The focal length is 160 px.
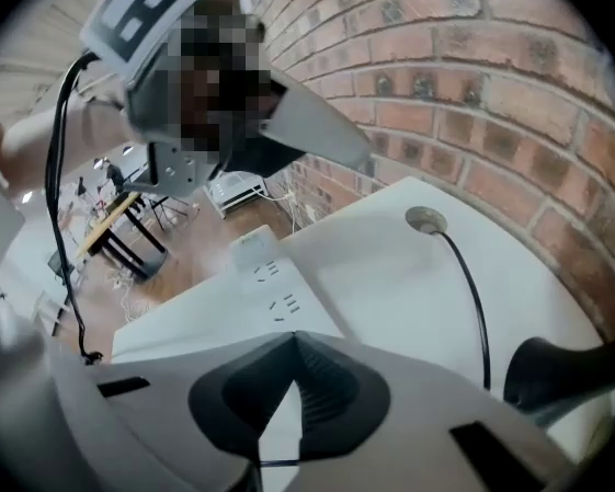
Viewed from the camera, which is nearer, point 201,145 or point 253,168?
point 201,145

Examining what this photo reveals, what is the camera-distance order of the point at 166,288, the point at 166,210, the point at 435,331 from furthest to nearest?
the point at 166,210
the point at 166,288
the point at 435,331

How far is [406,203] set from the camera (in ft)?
0.724

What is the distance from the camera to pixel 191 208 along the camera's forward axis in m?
2.129

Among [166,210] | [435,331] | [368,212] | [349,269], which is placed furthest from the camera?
[166,210]

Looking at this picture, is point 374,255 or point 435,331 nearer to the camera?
point 435,331

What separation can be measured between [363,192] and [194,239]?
1792mm

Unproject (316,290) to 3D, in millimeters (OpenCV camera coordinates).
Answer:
(9, 43, 157)

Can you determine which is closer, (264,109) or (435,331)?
(264,109)

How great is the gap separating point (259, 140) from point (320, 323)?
5.43 inches

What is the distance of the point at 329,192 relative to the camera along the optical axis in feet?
1.913

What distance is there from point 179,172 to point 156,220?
3348mm

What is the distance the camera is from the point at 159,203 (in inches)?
67.74

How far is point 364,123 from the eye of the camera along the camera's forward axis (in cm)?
29.3

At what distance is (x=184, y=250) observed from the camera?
148.3 cm

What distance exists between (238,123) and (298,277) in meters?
0.118

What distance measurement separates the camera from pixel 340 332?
4.18 inches

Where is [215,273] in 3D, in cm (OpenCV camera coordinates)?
(-73.3, 22.0, 119.8)

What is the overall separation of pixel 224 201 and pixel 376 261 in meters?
1.831

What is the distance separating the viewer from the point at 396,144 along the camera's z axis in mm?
261

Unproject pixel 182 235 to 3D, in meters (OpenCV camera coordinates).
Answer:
(-1.509, -0.136, 1.695)

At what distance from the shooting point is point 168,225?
1970 mm

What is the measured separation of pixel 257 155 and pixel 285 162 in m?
0.025
